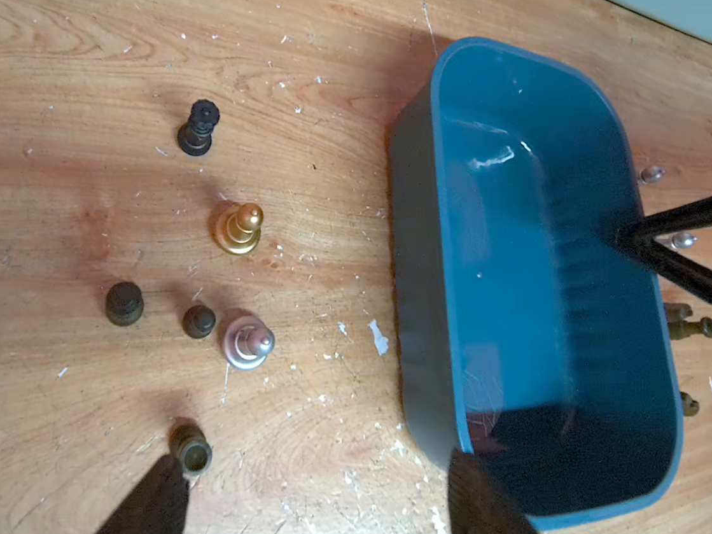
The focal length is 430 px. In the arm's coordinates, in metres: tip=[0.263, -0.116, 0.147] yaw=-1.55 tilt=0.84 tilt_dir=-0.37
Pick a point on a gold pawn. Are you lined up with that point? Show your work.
Gold pawn: at (238, 225)
Spot straight below the gripper: (207, 414)
Offset right in the image ≈ 0.006 m
Offset up in the image ≈ 0.087 m
Image right, in the arm's axes = (cos(yaw), sin(yaw)) = (cos(-1.55), sin(-1.55)) = (0.021, -1.000)
Image up, in the arm's axes = (-sin(yaw), cos(yaw)) = (1.000, 0.021)
Move = offset right × image right + offset up × image up = 0.006 × (0.021, -1.000) + 0.087 × (1.000, 0.021) = (0.087, -0.004) m
Goal = tip + move = (0.263, -0.116) + (0.087, -0.004) = (0.350, -0.120) m
Distance to move = √(0.087² + (-0.004)²) = 0.087 m
Lined up (within 0.02 m)? 0.087 ≥ 0.02, so no
